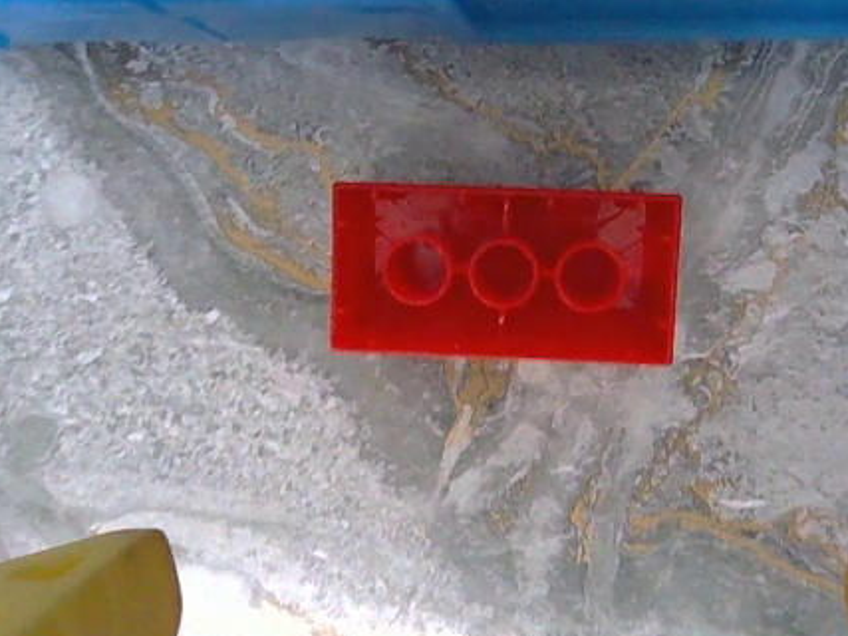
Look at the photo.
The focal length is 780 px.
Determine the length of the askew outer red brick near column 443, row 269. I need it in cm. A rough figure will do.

Around 6 centimetres long.

